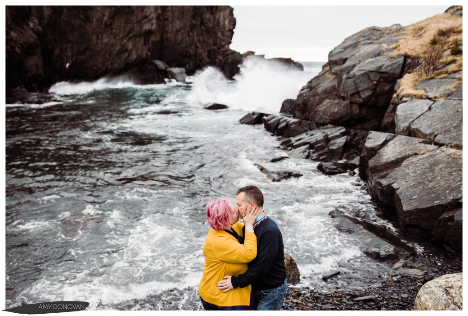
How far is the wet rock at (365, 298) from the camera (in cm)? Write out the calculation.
Edge pixels: (353, 300), (376, 297)
Actual size ≈ 39.7 cm
Apparent size = √((376 − 353)² + (300 − 297)²) = 23 px
Focal length ≈ 360 px
Depth = focal length × actual size / apparent size = 360 × 39.7 / 23 = 621.4 cm
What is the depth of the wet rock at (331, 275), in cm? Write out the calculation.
Edge pixels: (321, 278), (339, 271)
Actual size ≈ 37.8 cm
Apparent size = √((339 − 321)² + (278 − 271)²) = 19 px
Depth = focal length × actual size / apparent size = 360 × 37.8 / 19 = 716.2 cm
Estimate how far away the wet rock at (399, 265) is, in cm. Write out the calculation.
Edge pixels: (392, 269), (404, 260)
Actual size ≈ 30.3 cm
Apparent size = √((404 − 392)² + (269 − 260)²) = 15 px
Depth = focal length × actual size / apparent size = 360 × 30.3 / 15 = 727.2 cm
